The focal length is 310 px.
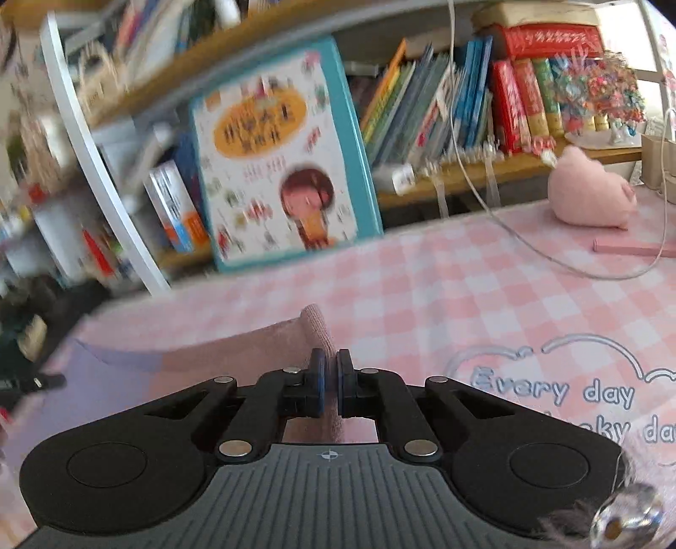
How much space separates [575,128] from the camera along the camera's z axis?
1.057ft

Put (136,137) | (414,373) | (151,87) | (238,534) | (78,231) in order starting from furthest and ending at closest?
1. (78,231)
2. (136,137)
3. (151,87)
4. (414,373)
5. (238,534)

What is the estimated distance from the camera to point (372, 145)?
42.1 centimetres

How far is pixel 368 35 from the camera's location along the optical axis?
407 mm

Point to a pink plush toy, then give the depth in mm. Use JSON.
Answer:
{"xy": [592, 199], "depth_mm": 226}

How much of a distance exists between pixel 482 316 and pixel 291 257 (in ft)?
0.849

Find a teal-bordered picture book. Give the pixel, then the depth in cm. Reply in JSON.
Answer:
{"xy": [279, 156], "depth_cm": 38.4}

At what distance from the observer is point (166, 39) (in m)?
0.322

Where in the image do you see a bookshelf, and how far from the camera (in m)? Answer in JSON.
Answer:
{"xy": [465, 178], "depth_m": 0.361}

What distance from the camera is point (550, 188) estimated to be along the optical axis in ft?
0.873

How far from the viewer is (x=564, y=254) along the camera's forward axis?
0.758ft

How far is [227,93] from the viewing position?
0.385 m

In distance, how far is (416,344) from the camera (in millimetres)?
219

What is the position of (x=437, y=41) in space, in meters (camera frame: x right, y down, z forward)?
(0.165, -0.358, 0.349)

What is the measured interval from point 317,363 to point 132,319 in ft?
1.575

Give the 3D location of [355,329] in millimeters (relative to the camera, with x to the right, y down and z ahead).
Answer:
(24, 39, 258)

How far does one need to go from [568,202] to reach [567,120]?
0.206m

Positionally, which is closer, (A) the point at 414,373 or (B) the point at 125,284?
(A) the point at 414,373

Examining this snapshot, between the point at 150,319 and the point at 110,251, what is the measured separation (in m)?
0.293

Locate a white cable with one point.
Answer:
(563,264)
